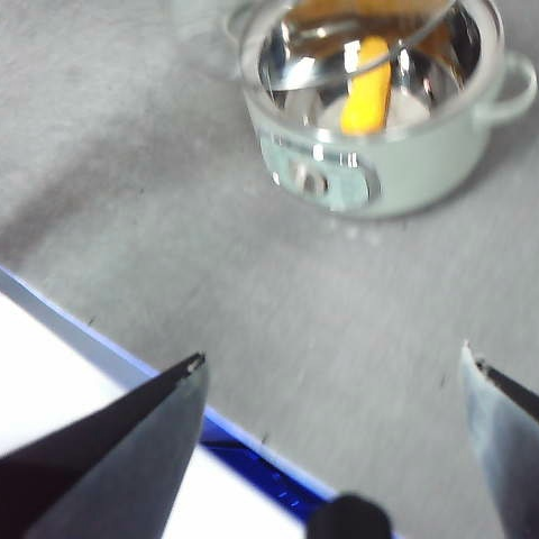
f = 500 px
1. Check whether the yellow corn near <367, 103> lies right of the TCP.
yes
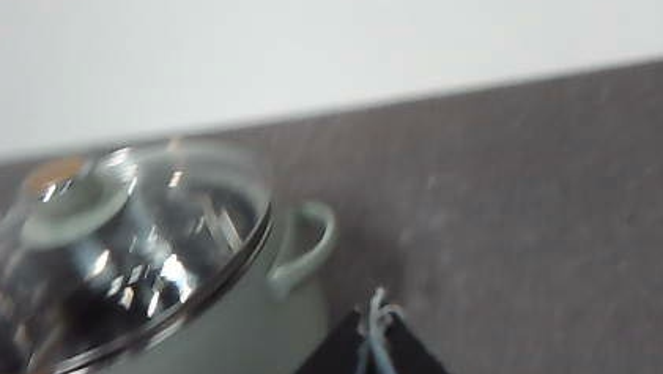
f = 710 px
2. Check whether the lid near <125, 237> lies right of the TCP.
no
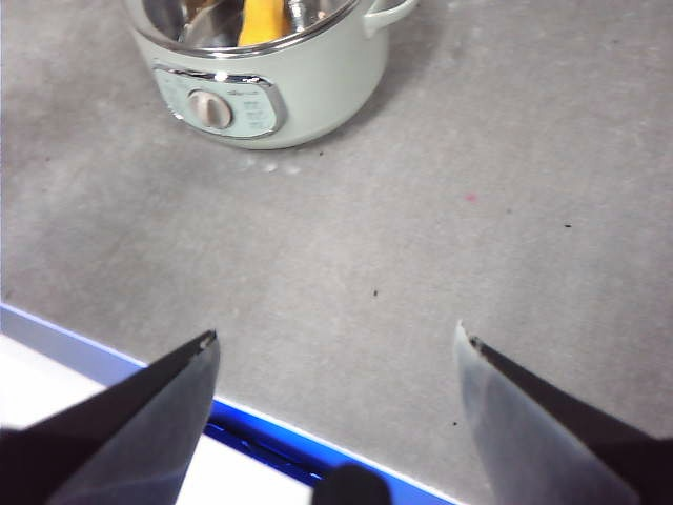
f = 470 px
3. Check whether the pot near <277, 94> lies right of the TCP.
no
